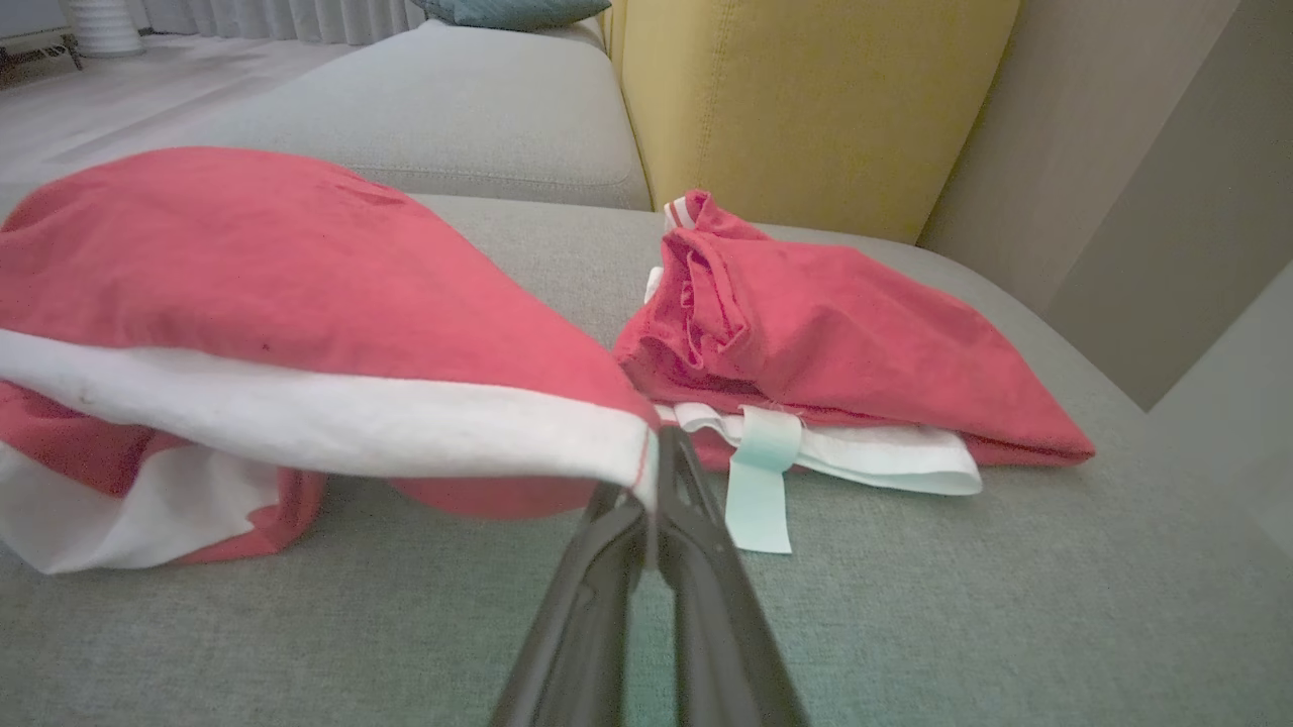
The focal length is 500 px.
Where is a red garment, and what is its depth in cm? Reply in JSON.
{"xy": [783, 326], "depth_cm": 20.2}
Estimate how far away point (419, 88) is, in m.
0.654
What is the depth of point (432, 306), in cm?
12.1
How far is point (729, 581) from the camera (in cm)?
6.8
